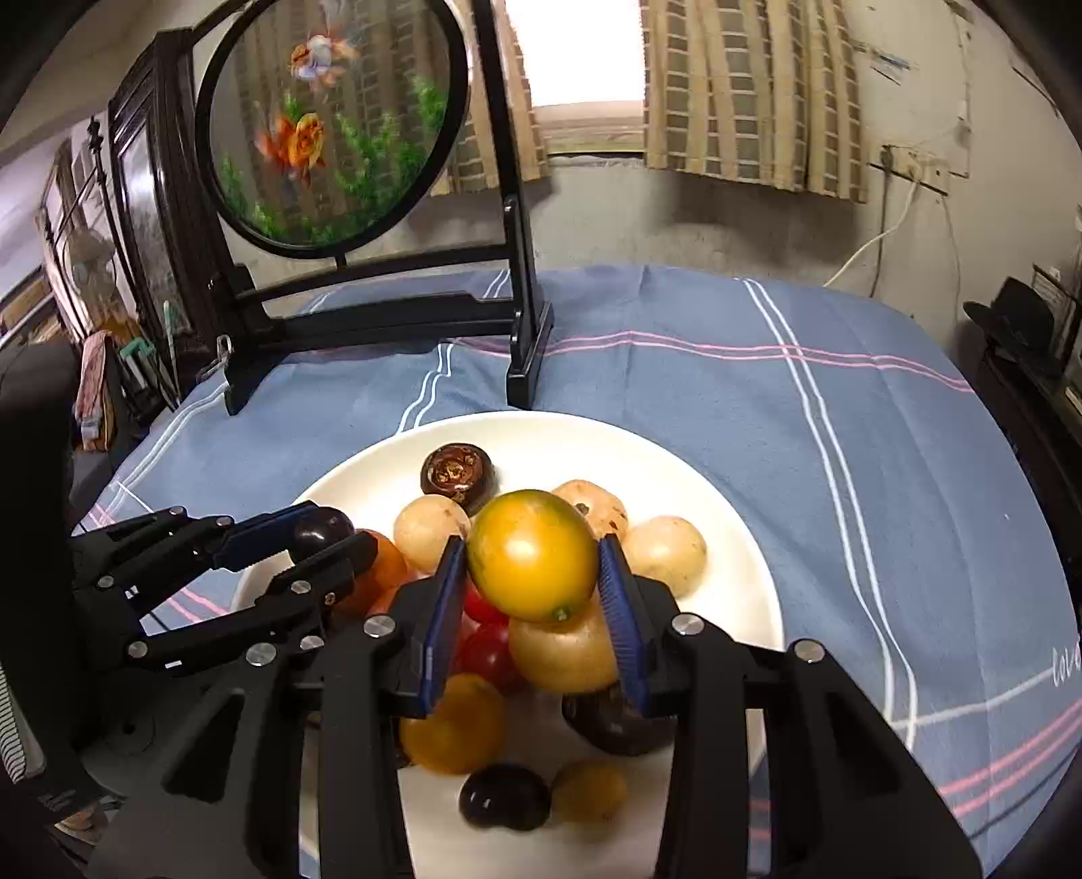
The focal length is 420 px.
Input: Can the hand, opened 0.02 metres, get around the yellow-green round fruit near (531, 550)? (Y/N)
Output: N
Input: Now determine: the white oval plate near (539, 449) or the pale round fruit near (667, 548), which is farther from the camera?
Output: the white oval plate
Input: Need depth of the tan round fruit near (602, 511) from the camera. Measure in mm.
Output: around 187 millimetres
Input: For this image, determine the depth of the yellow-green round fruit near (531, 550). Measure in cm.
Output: around 10.7 centimetres
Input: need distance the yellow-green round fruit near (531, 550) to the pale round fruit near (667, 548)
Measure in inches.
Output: around 3.1 inches
